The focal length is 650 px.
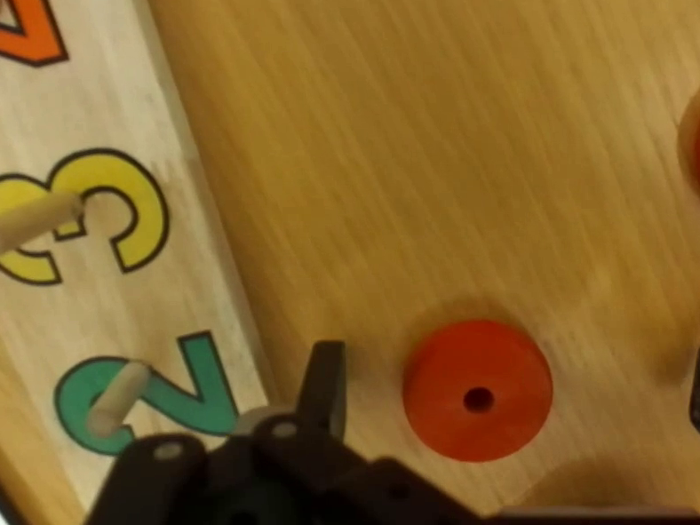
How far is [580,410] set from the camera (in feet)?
0.535

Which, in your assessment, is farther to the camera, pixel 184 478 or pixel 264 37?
pixel 264 37

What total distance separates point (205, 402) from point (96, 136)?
64 mm

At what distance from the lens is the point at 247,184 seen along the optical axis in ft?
0.489

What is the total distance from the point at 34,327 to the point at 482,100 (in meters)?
0.112

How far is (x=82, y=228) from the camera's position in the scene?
0.144 metres

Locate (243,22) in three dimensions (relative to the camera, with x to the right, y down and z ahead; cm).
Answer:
(-2.2, -5.0, 13.8)

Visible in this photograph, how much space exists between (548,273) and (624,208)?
23 millimetres

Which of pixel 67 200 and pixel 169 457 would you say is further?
pixel 67 200

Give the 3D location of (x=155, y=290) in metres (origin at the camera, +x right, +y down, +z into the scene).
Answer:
(-0.043, 0.006, 0.148)

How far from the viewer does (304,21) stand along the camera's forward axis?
138mm

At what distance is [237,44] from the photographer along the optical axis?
0.140m

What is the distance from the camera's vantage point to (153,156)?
139mm

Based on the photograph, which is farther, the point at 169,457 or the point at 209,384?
the point at 209,384

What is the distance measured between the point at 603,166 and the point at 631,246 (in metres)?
0.021

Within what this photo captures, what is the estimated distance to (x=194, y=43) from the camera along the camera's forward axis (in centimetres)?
14.0

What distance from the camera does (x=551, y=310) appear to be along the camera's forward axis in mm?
155

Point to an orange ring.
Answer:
(479, 390)
